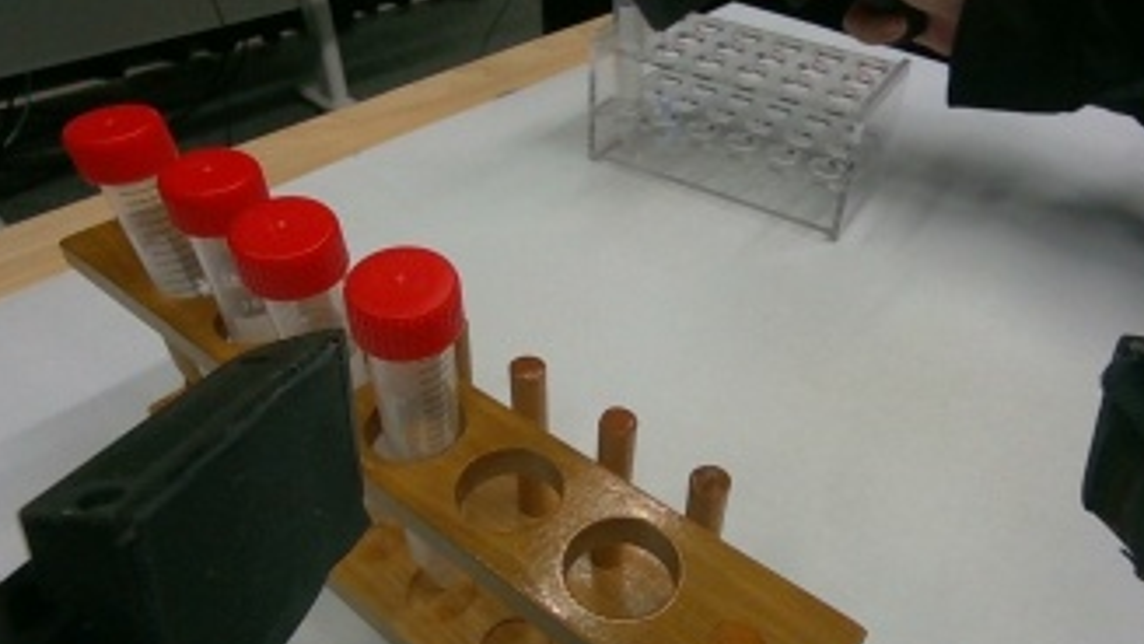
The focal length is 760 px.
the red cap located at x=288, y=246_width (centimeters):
2.0
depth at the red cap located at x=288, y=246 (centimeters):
14.6
